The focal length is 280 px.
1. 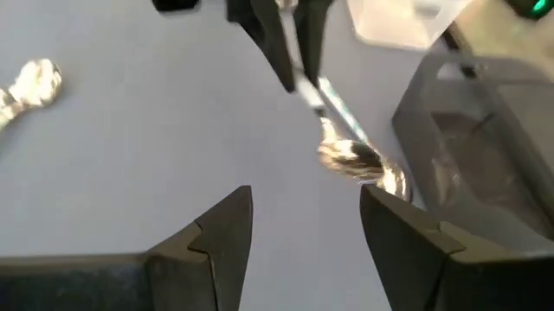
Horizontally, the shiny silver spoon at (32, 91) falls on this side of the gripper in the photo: left
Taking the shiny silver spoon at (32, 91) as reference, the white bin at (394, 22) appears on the right side in the photo.
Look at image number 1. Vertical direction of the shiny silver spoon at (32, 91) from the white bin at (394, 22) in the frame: down
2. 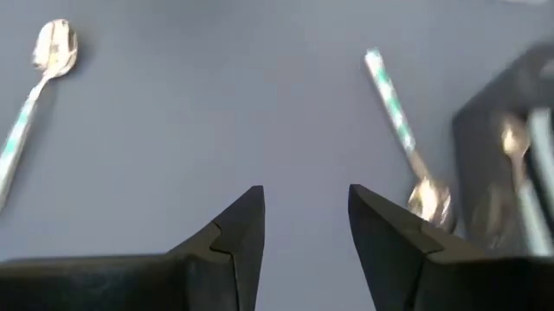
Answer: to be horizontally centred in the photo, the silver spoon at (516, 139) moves left.
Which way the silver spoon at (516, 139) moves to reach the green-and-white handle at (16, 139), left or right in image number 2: left.
